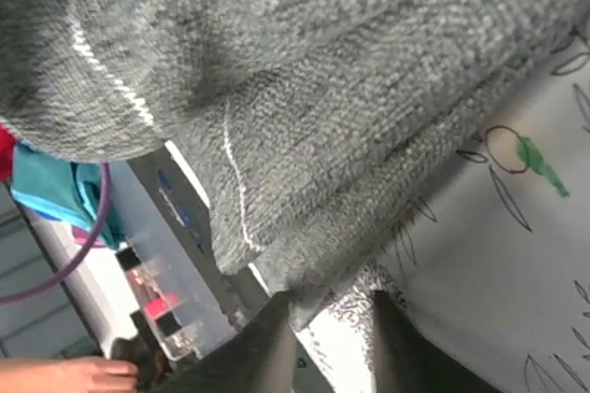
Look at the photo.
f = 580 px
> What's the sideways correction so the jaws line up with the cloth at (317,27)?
Just about 1 mm left.
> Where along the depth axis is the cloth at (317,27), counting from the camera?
It's 72 mm away.
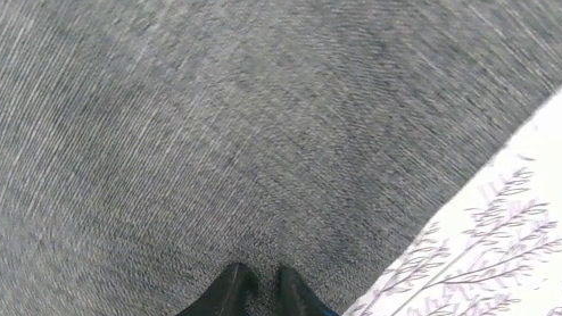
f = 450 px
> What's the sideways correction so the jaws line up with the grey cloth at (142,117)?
Just about 34 mm left.
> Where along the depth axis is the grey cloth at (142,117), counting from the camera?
It's 128 mm away.
